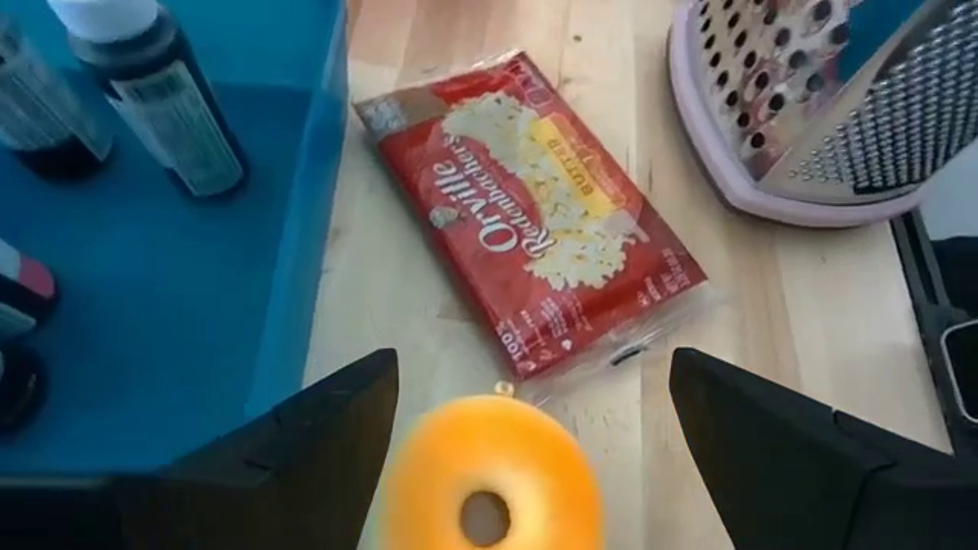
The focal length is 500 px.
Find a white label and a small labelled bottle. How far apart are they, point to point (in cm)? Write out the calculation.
White label: pixel (164, 109), depth ≈ 17.6 cm
Small labelled bottle: pixel (130, 46), depth ≈ 15.6 cm
Offset in the image plane ≈ 1.3 cm
Depth offset = 17.6 − 15.6 = 2.0 cm
Total distance = √(offset in the image plane² + depth offset²) = √(1.3² + 2.0²) = 2.4 cm
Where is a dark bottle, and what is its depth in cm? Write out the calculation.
Pixel: (22, 375)
Opposite edges: (22, 349), (22, 427)
Size in the image = 427 − 349 = 78 px
Physical size ≈ 2.8 cm
Distance = focal length × physical size ÷ size in the image = 500 × 2.8 ÷ 78 = 17.9 cm
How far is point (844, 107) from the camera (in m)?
0.191
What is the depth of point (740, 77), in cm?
22.6
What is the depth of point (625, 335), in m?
0.209
